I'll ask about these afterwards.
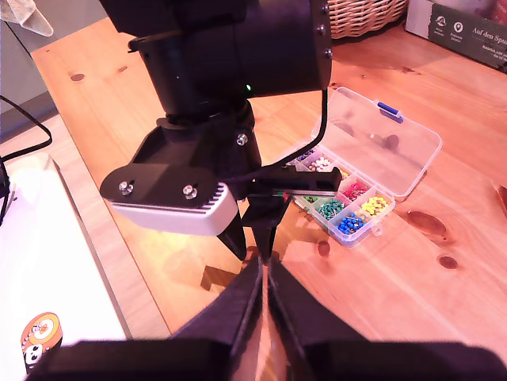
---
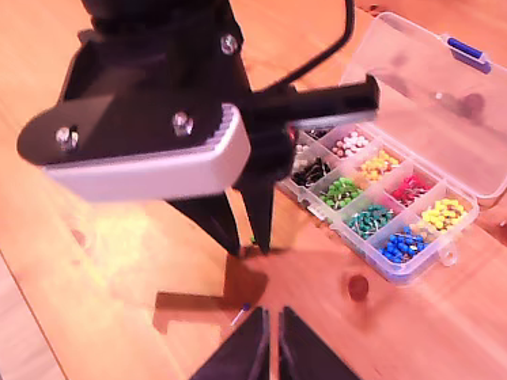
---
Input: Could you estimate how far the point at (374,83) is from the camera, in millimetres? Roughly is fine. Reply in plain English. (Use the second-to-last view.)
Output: I'd say 459 mm.
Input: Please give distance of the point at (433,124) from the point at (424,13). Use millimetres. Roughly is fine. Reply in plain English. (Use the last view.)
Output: Close to 116 mm.
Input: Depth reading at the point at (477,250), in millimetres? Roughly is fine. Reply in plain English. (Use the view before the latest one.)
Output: Roughly 295 mm.
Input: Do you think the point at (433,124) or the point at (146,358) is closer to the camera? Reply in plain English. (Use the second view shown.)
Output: The point at (146,358), it seems.
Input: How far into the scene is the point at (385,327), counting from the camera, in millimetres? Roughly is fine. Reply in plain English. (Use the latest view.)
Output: About 306 mm from the camera.
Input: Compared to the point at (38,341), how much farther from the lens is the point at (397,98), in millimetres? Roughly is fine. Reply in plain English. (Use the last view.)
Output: Around 55 mm, I think.
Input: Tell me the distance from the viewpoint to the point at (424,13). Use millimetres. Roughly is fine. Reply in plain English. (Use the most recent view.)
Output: Close to 459 mm.
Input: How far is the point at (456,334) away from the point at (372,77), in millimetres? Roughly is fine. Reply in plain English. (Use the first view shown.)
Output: Approximately 325 mm.
